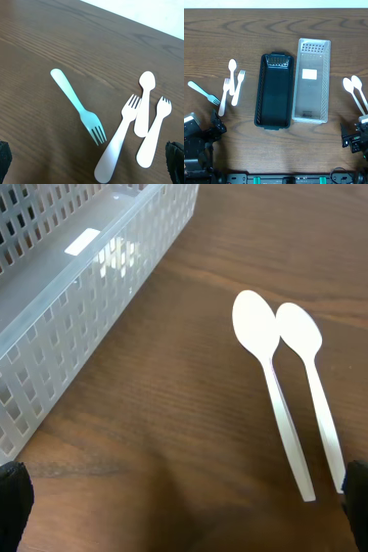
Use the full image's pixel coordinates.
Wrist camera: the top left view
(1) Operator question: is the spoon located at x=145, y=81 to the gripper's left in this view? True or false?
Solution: False
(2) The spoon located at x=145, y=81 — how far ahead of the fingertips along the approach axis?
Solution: Around 24.5 centimeters
